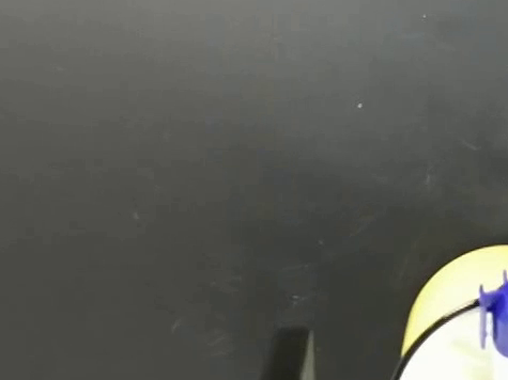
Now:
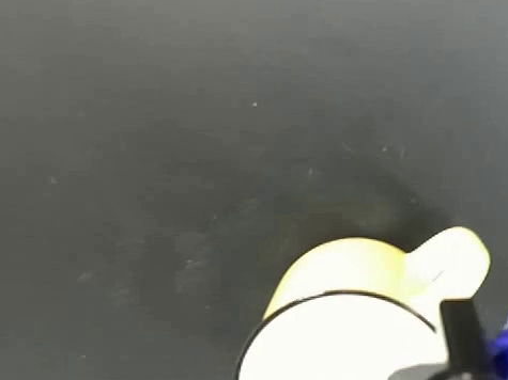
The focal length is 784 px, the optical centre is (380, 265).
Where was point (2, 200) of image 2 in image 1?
[82, 243]
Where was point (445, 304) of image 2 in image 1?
moved
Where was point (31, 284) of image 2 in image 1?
[117, 338]
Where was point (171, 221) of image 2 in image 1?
[271, 251]
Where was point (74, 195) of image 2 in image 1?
[160, 231]
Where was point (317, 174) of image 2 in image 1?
[436, 180]
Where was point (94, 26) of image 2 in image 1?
[175, 34]
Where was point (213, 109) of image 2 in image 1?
[312, 115]
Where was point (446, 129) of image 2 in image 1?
out of view
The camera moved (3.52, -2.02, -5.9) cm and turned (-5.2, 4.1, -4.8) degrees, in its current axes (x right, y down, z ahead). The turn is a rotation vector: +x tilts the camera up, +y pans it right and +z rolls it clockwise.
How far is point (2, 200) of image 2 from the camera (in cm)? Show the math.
In image 1: (82, 243)
Lens distortion: small
With the camera's turn undone = (82, 243) rotated by (5.2, -4.1, 4.8) degrees = (19, 141)
Shift in y = 141 - 200 = -59 px
Pixels from centre = 141 - 265 = -124 px
Depth = (focal length * move down - pixels from centre * move ahead) / shift = (784 * (-2.02) - (-124) * (-5.9)) / (-59) = (-1583.68 - 731.6) / (-59) = -2315.28 / (-59) = 39.2 cm
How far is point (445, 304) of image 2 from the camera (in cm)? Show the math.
In image 1: it moved, so can't triangulate
Depth by eye ≈ 16.2 cm
